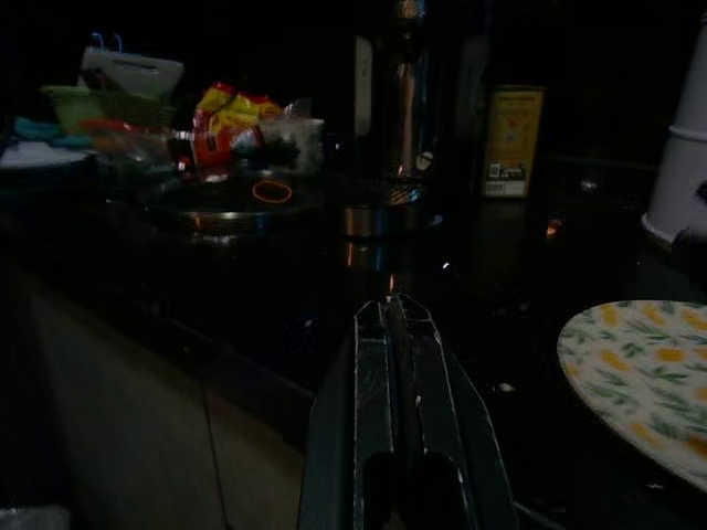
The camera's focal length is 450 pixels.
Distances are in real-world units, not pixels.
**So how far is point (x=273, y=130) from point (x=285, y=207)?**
7.8 in

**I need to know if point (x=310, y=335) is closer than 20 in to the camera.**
yes

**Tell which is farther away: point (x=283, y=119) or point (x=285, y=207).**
point (x=283, y=119)

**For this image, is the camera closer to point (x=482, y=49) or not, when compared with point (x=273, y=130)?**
yes

